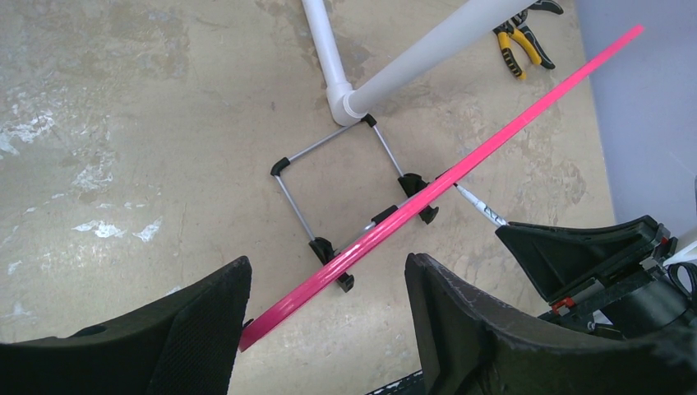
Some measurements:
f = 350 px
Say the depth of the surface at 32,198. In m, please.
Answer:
Approximately 0.319 meters
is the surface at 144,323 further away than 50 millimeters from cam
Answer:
Yes
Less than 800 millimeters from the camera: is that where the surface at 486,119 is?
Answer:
Yes
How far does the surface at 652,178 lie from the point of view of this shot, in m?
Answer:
Approximately 0.665 meters
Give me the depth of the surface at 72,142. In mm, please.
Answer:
Approximately 334 millimeters
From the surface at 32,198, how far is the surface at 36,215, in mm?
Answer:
Approximately 15 millimeters
